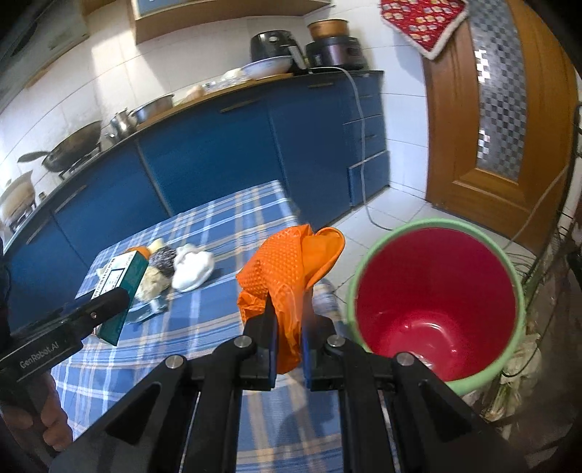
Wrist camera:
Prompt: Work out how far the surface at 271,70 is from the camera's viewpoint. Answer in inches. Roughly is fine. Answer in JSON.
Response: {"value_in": 26}

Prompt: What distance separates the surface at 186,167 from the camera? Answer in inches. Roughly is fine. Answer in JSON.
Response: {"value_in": 26}

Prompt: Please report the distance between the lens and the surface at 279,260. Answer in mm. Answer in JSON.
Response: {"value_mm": 121}

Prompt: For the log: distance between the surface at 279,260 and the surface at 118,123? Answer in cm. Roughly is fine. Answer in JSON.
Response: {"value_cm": 112}

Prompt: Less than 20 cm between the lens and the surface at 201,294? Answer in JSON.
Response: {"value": false}

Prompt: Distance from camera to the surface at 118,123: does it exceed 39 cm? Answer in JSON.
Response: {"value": true}

